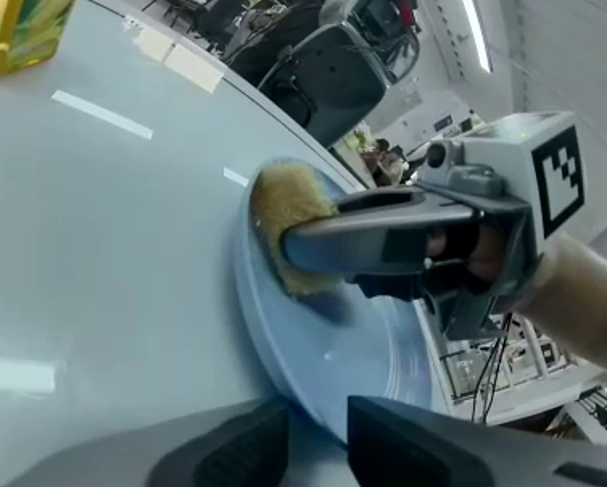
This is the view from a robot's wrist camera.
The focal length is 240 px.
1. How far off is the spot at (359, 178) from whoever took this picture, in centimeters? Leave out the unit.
137.5
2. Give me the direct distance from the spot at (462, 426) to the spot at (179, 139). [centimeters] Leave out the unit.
21.6
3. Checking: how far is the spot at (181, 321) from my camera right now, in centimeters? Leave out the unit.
10.0
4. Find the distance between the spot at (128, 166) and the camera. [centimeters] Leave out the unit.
11.8
